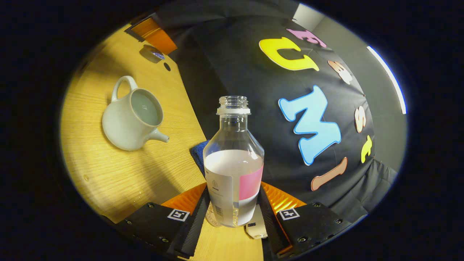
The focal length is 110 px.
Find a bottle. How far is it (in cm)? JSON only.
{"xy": [232, 150], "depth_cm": 9.0}
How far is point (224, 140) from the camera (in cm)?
9.6
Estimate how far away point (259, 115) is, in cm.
47.1
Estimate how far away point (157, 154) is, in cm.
18.0
